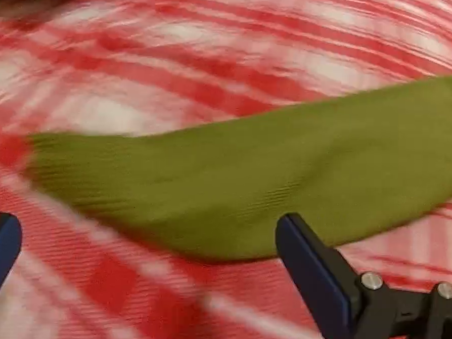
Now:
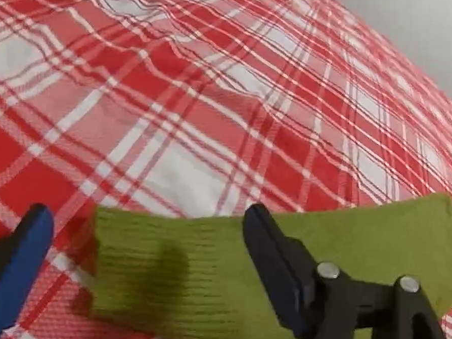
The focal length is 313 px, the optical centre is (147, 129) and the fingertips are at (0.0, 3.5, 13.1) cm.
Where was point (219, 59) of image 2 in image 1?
[161, 25]
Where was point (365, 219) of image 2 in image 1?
[326, 113]
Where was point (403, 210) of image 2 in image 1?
[381, 97]
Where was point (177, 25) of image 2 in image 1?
[126, 12]
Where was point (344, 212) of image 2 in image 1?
[288, 110]
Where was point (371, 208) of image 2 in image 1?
[324, 101]
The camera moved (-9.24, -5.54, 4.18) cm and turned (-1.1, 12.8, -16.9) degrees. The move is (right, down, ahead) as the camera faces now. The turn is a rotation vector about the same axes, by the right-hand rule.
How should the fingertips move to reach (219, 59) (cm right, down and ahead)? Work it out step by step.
In image 1: (161, 25)
Lens distortion: small
Corrected for the turn = (161, 25) rotated by (1.1, -12.8, 16.9) degrees = (123, 16)
Disparity in x = 123 - 219 = -96 px
Pixels from centre = 123 - 147 = -24 px
Depth = (focal length * move right - pixels from centre * move ahead) / disparity = (313 * (-9.24) - (-24) * 4.18) / (-96) = (-2892.12 - (-100.32)) / (-96) = -2791.8 / (-96) = 29.1 cm
Right of the camera ≈ 6.9 cm
Down from the camera ≈ -6.7 cm
From the fingertips = (right, down, depth) - fingertips = (6.9, -6.7, 29.1) - (0.0, 3.5, 13.1) = (6.9, -10.2, 16.0) cm
If I closed now, would that point be between the fingertips? no
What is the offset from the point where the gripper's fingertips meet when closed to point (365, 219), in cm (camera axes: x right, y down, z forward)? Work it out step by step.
In image 1: (326, 113)
Lens distortion: too large to triangulate
Estimated depth ≈ 18.1 cm
Right of the camera ≈ 16.1 cm
Down from the camera ≈ 6.6 cm
From the fingertips = (right, down, depth) - fingertips = (16.1, 6.6, 18.1) - (0.0, 3.5, 13.1) = (16.1, 3.1, 5.0) cm
If I closed now, would that point be between the fingertips? no
